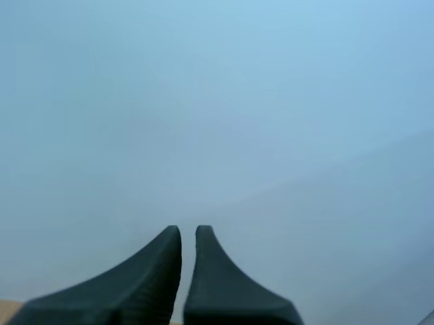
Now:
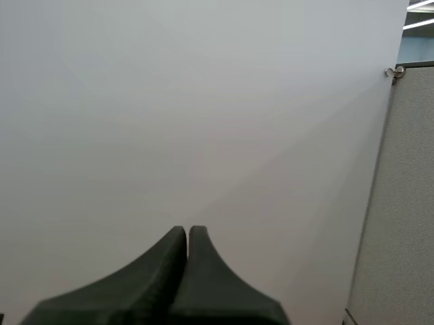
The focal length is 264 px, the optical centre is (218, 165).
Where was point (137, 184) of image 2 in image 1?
[173, 136]
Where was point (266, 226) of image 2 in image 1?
[350, 234]
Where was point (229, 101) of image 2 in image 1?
[388, 12]
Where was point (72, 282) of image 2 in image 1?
[65, 244]
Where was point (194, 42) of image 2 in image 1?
out of view
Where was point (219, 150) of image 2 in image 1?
[328, 107]
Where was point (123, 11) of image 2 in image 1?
out of view
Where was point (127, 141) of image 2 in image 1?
[170, 56]
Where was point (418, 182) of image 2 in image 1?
out of view
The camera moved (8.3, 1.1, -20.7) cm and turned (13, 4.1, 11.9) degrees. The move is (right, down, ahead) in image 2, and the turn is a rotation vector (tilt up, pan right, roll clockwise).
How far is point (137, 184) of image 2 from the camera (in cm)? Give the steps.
Same point in image 1: (173, 136)
Lens distortion: small
Corrected for the turn = (173, 136) rotated by (-13, -4.1, -11.9) degrees = (154, 208)
Shift in y = 208 - 184 = 24 px
Pixels from centre = 208 - 165 = 43 px
Depth = (focal length * move down - pixels from centre * move ahead) / shift = (264 * 1.1 - 43 * (-20.7)) / 24 = (290.4 - (-890.1)) / 24 = 1180.5 / 24 = 49.2 cm
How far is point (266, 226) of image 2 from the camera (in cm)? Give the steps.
Same point in image 1: (350, 234)
Lens distortion: small
Corrected for the turn = (350, 234) rotated by (-13, -4.1, -11.9) degrees = (354, 270)
Shift in x = 354 - 266 = 88 px
Pixels from centre = 354 - 218 = 136 px
Depth = (focal length * move right - pixels from centre * move ahead) / shift = (264 * 8.3 - 136 * (-20.7)) / 88 = (2191.2 - (-2815.2)) / 88 = 5006.4 / 88 = 56.9 cm
